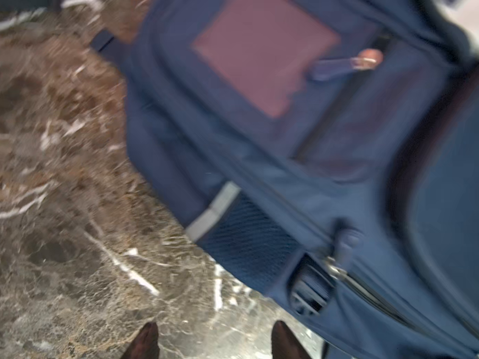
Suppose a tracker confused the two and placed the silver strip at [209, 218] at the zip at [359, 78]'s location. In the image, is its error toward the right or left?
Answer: Right.
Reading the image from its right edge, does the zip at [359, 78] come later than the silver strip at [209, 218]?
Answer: No.
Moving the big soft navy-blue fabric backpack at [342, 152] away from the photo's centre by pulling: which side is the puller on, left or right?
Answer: Right.
